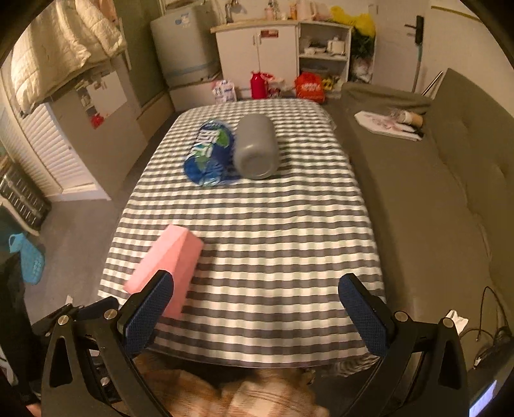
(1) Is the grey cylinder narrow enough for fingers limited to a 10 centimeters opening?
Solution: yes
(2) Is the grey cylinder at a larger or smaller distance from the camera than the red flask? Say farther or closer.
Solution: closer
